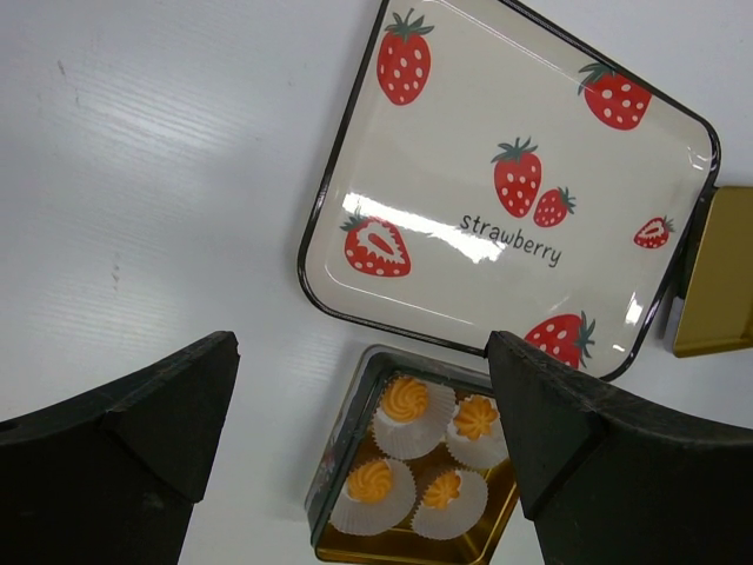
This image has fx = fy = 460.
The left-right offset of the strawberry tray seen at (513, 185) with respect to the end effector is 4.7 inches to the right.
The axial distance from the jaws to the strawberry tray is 9.0 inches.
